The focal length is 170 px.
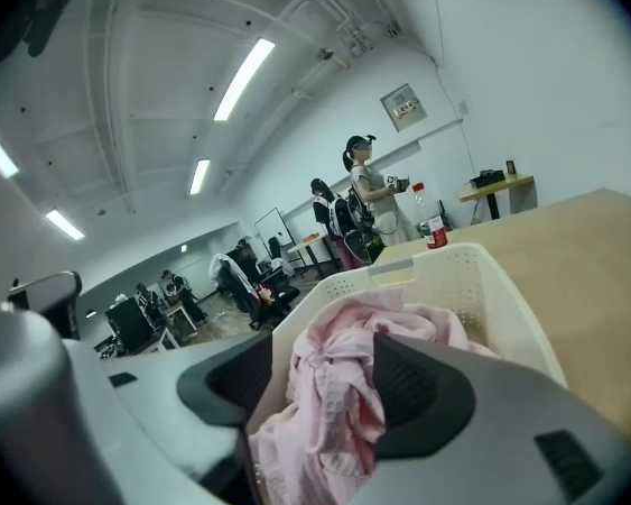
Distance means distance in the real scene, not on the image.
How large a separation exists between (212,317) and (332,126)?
17.245 ft

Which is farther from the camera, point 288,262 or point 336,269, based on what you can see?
point 288,262

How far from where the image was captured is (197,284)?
195.66 inches

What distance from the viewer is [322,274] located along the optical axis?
325.7 centimetres

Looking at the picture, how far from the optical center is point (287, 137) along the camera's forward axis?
9.617ft

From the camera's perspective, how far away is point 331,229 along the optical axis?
2.119 m

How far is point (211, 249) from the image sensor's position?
17.797 feet

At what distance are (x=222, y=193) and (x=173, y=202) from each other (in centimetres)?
148.5

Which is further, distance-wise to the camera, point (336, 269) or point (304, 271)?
point (304, 271)

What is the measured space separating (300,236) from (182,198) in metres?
3.556

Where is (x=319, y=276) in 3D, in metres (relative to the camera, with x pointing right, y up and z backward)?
(0.090, -0.489, -3.401)

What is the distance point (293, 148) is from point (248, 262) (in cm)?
237.3

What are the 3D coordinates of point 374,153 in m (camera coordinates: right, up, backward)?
(0.900, 1.512, -2.264)

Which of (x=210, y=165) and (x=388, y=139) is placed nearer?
(x=388, y=139)

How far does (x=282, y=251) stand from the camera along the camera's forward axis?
443.7 cm

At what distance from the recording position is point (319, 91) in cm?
217.6

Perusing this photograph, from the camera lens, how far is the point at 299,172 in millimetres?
3168
